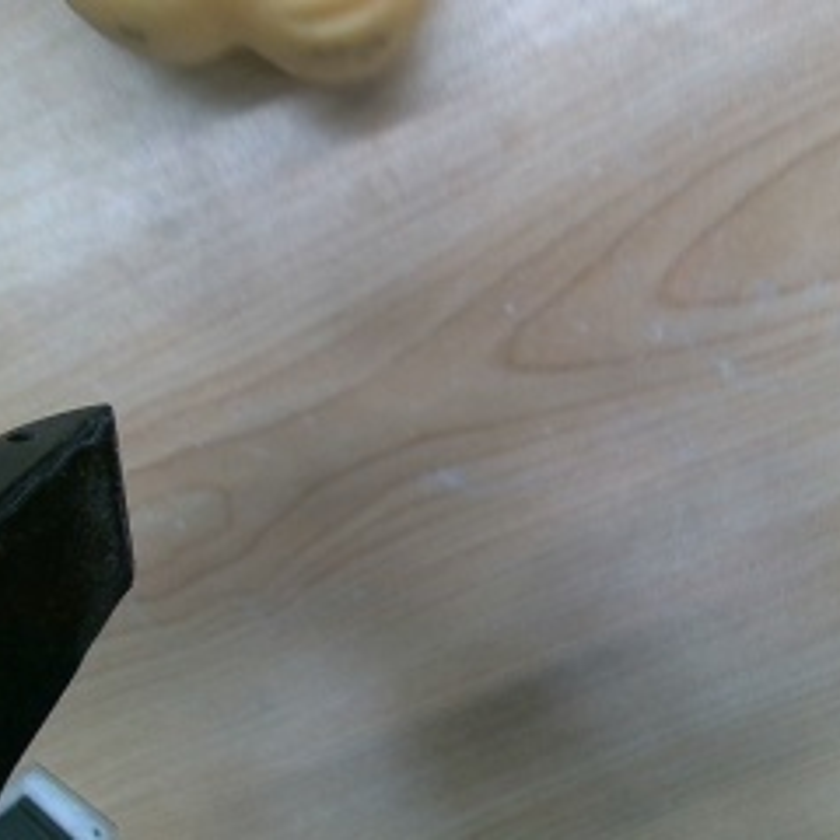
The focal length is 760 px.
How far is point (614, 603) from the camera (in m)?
0.14
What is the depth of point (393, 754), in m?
0.14
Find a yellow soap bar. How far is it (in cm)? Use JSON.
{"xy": [334, 40], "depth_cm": 9.5}
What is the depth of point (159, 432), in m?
0.13
